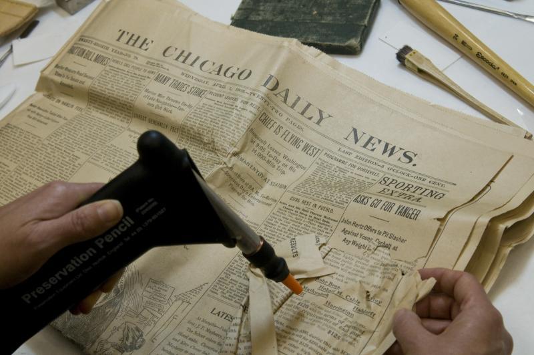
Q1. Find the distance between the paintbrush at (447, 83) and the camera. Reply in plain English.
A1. Looks like 74.9 cm.

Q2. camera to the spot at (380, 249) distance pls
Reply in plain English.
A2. Looks like 62.9 cm.

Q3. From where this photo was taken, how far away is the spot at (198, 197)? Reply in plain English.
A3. Around 55.1 cm.

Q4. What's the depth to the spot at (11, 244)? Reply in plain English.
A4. 55.4 cm.

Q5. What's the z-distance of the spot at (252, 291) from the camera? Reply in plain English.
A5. 63.0 cm from the camera.

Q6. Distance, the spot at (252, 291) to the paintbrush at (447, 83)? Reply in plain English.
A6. Approximately 31.1 cm.

